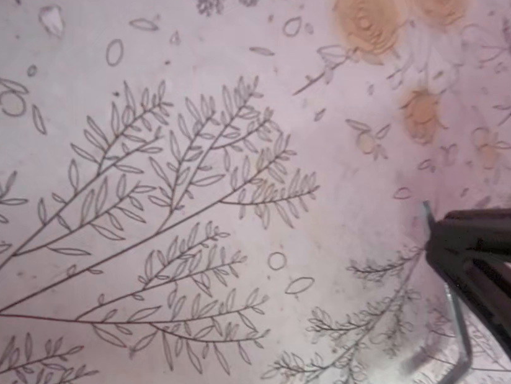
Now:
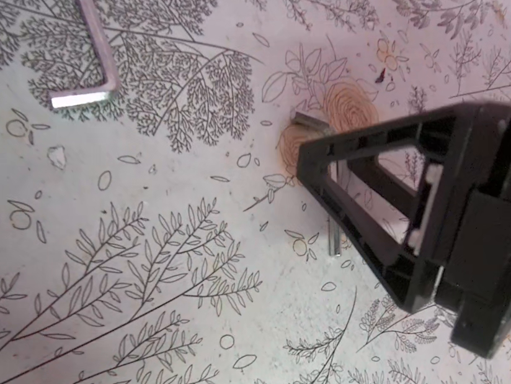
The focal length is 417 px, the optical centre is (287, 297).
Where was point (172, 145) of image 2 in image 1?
[198, 6]
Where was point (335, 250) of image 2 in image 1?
[410, 147]
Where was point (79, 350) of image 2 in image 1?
[97, 268]
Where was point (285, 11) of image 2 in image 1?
out of view
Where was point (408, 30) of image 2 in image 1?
out of view
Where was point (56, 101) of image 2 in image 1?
out of view
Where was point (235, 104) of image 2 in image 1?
out of view
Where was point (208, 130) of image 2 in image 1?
out of view
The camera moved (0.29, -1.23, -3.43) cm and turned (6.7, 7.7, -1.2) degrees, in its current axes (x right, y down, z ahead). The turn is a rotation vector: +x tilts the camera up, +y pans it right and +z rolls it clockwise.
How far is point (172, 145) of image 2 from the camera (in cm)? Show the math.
Same point in image 1: (198, 6)
Lens distortion: small, but non-square pixels can throw off triangulation
Depth by eye ≈ 16.6 cm
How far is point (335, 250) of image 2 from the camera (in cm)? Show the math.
Same point in image 1: (410, 147)
Lens distortion: small, but non-square pixels can throw off triangulation
Depth by eye ≈ 20.8 cm
